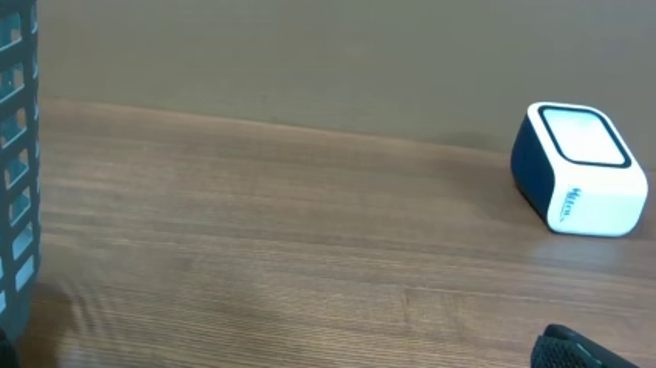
1. How distant is pixel 90,316 from pixel 574,143 in centimeters? A rough figure will do. Tell me briefly.
~45 centimeters
2. Pixel 574,143 and pixel 262,129: which one is nearer to the camera? Tell me briefly.
Pixel 574,143 sits closer.
3. Tell me the distance from the viewpoint to pixel 585,64. Use centimeters. A rough figure will do. Tell me briefly.
Looks like 59 centimeters.
4. Could you work out the distance between pixel 633,173 and pixel 20,303 in centimeters? A rough figure will do. Tell me briefly.
Around 50 centimeters.
5. From the camera's point of view, how much farther is pixel 633,173 than pixel 90,316 in centimeters? A rough figure will do. Tell me briefly.
16 centimeters farther.
6. How far does pixel 483,122 lie from the point of view of this shot in centimeters? A rough figure will do. Tell me briefly.
Roughly 63 centimeters from the viewpoint.
7. camera to pixel 20,303 distance pls
Use centimeters. A rough figure will do. Tell me briefly.
The depth is 28 centimeters.
